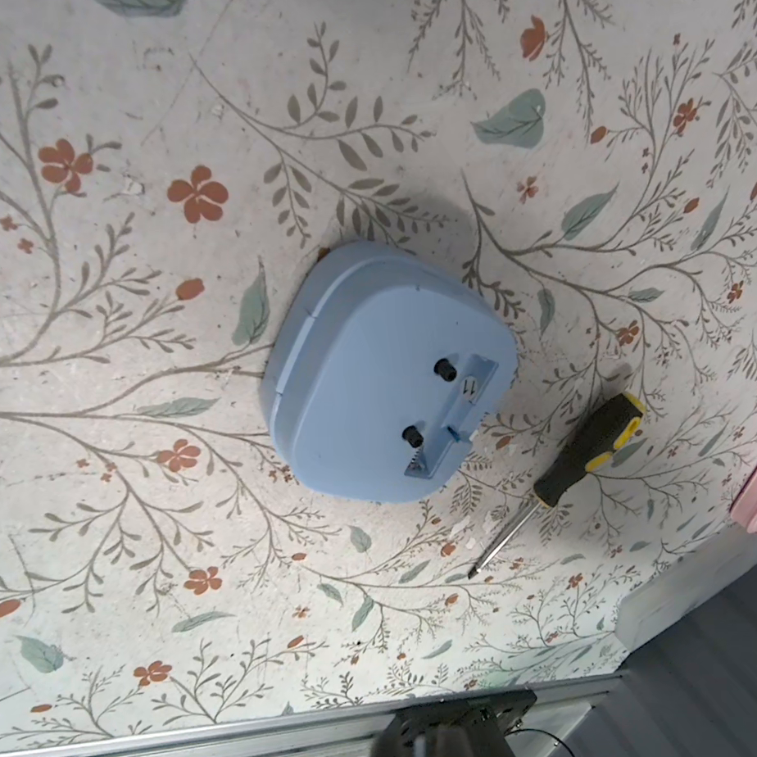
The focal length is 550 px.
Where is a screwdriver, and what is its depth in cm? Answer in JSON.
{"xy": [611, 425], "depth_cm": 32.7}
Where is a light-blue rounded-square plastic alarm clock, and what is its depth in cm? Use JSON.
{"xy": [392, 360], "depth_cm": 19.6}
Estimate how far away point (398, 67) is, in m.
0.18
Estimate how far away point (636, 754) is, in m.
0.69
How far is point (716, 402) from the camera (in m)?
0.41
